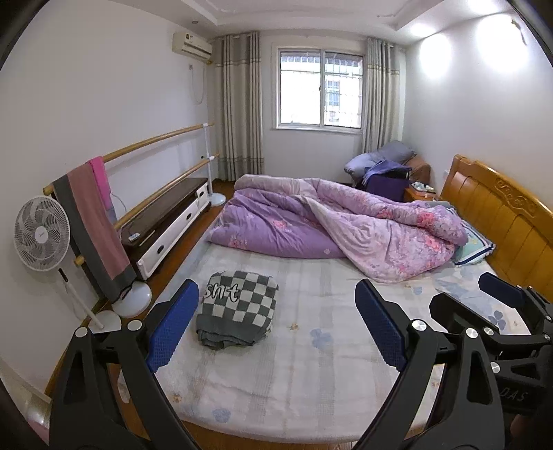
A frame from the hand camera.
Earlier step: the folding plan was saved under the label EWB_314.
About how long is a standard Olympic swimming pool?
50 metres
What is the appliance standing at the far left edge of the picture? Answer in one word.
Fan
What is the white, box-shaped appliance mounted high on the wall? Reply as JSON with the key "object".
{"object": "air conditioner"}
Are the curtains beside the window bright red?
No, the curtains beside the window are grey.
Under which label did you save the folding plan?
I saved the folding plan under the label EWB_314.
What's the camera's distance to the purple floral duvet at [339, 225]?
About 116.9cm.
